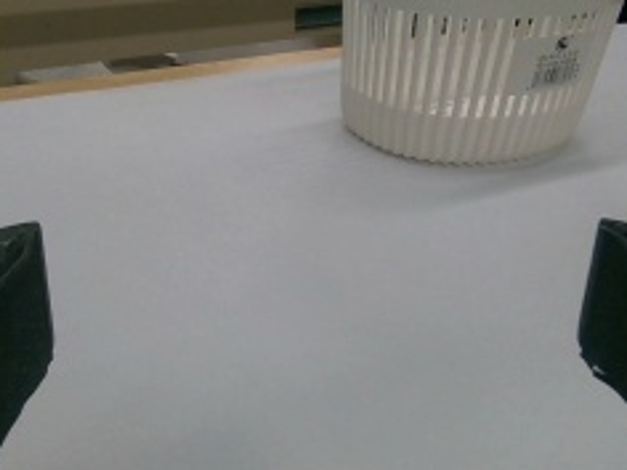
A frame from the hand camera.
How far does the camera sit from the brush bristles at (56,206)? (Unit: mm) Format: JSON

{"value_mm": null}

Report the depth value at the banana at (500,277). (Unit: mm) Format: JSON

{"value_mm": null}

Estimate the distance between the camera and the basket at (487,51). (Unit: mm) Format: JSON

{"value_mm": 288}

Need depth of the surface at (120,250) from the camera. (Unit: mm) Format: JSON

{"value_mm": 250}

